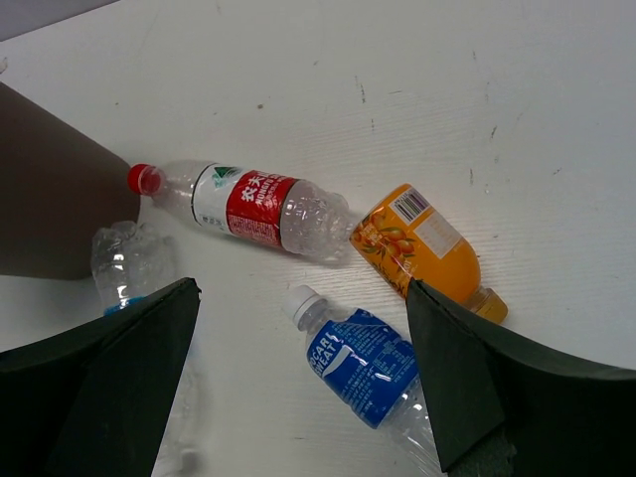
what depth is the surface at (x=453, y=125) at
I need it in millimetres. No need to be exact. Just the number. 343
Could you check which is nearer to the camera, the surface at (x=165, y=224) or the surface at (x=29, y=372)? surface at (x=29, y=372)
Work out how far the surface at (x=522, y=84) is from the camera's viewpoint. I need it in millimetres. No need to be exact. Just the number. 332
